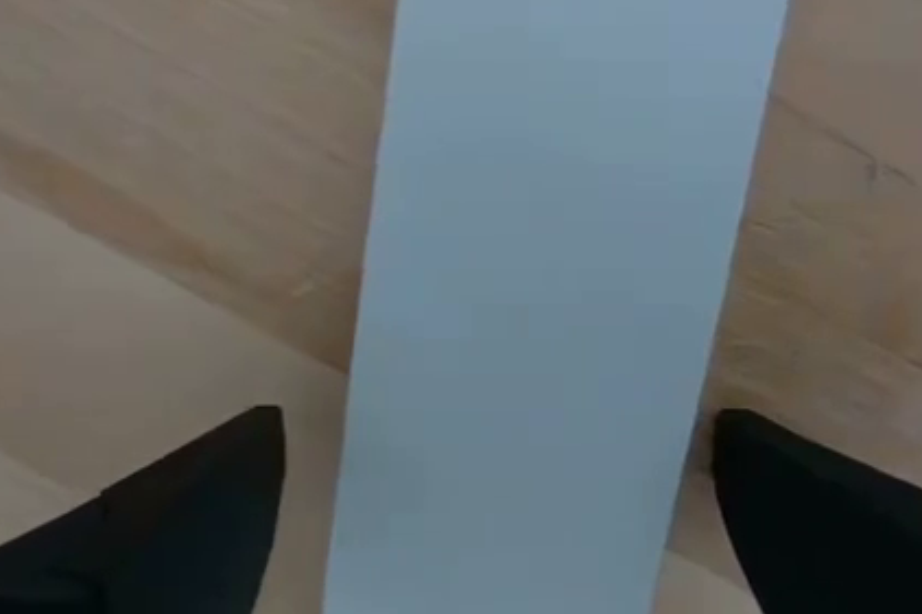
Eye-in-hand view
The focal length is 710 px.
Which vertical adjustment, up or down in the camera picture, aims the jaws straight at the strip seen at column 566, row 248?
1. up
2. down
1
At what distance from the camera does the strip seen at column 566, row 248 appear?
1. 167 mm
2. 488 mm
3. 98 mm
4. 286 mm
3
